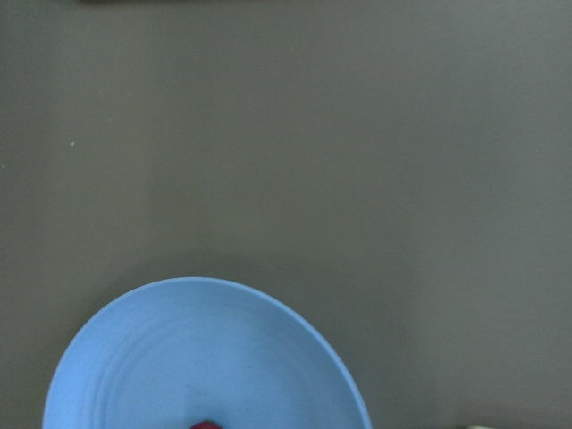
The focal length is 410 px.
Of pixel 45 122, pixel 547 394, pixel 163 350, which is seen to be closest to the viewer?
pixel 547 394

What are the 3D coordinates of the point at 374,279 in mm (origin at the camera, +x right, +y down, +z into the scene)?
(55, 42, 261)

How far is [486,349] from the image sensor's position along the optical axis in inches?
9.64

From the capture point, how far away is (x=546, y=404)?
0.24m

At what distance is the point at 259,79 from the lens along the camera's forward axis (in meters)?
0.28

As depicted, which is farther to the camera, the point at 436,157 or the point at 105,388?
the point at 105,388

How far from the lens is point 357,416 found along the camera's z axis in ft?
0.77

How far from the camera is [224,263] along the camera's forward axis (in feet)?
0.93

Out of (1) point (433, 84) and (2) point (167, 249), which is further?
(2) point (167, 249)

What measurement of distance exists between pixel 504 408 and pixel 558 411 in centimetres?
2.8

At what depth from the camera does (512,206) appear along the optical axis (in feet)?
0.80

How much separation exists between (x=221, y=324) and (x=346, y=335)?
0.08 meters

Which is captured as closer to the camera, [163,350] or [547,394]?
[547,394]

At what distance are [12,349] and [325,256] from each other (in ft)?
0.85

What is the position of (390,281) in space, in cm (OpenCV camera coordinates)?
(6.4, 4.3, 25.9)

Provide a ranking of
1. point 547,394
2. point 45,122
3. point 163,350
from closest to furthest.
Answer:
point 547,394 → point 163,350 → point 45,122

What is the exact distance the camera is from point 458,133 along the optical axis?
0.25 metres

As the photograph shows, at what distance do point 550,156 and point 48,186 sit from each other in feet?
1.13

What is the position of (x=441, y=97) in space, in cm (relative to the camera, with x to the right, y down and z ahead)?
(9.5, -7.1, 25.5)

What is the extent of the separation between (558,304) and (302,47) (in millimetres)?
222

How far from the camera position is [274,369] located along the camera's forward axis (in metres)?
0.27

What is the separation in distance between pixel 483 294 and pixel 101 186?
0.27 m

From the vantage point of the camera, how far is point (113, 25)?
30.8 cm
